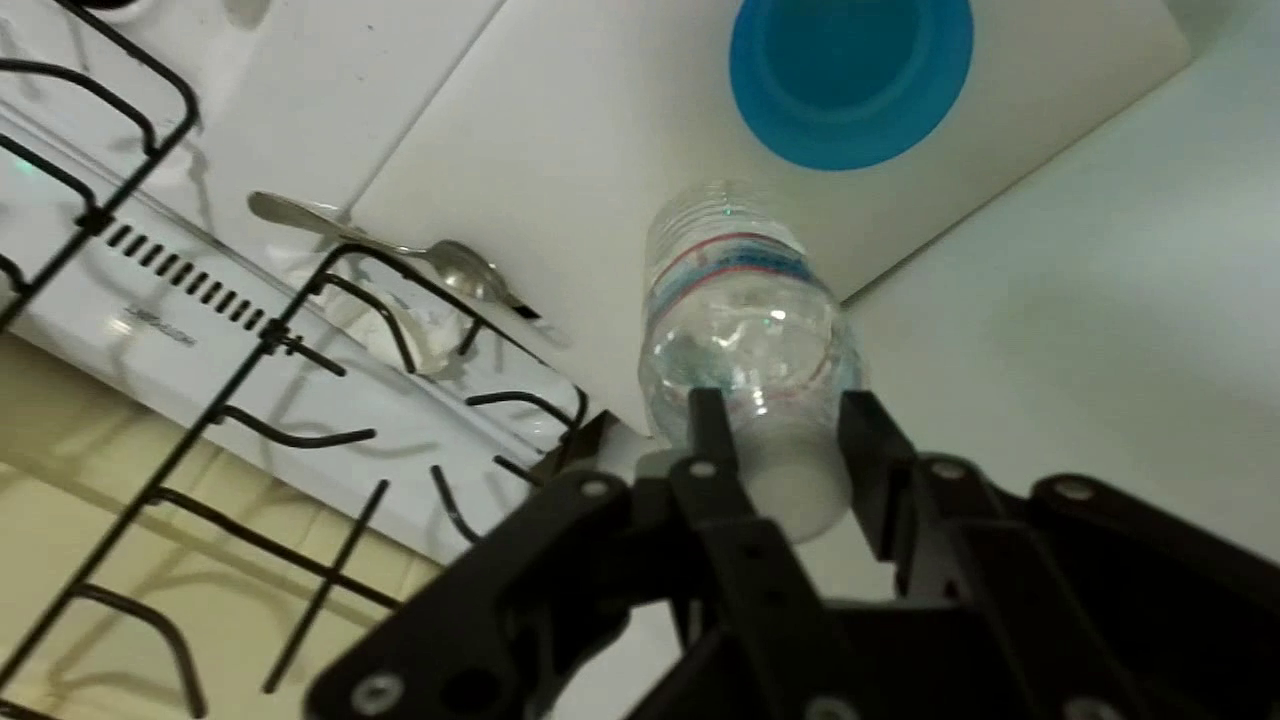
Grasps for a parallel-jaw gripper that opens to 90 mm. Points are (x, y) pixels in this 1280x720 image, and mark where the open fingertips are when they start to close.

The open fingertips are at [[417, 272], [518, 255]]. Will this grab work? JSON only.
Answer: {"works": true}

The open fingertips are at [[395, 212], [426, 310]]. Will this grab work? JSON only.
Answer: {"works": false, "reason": "slips"}

